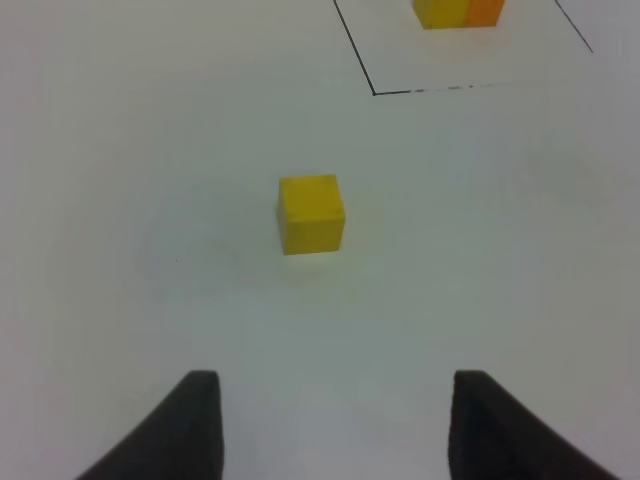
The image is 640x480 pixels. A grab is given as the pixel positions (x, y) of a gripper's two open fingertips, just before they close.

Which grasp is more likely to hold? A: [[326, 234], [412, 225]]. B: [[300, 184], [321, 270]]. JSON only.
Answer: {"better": "B", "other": "finger_hits_object"}

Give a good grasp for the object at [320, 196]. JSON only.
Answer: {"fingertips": [[265, 229], [353, 222]]}

